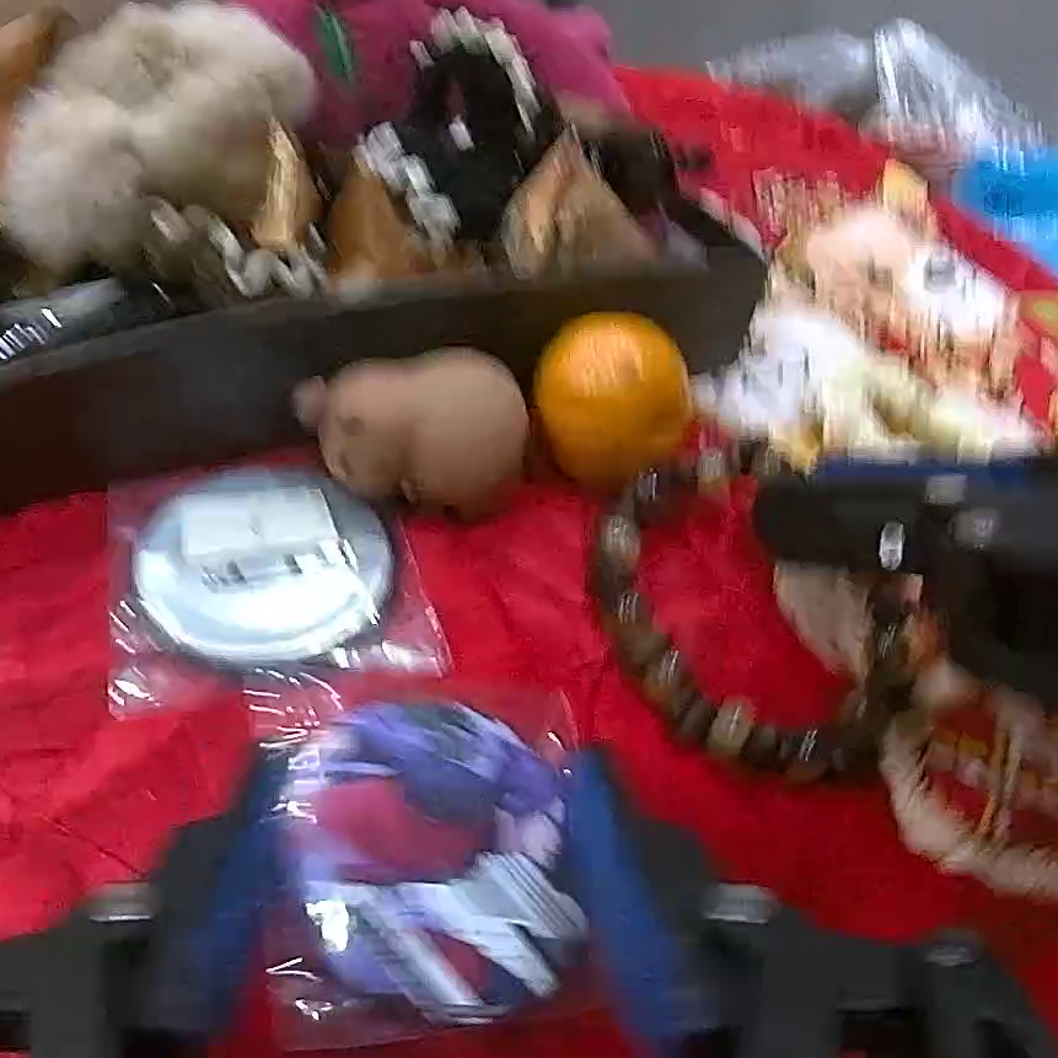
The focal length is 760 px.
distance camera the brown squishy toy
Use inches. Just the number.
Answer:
5.9
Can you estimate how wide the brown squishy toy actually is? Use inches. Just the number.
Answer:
1.7
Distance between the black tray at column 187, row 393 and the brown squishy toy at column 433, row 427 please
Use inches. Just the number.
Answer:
2.2
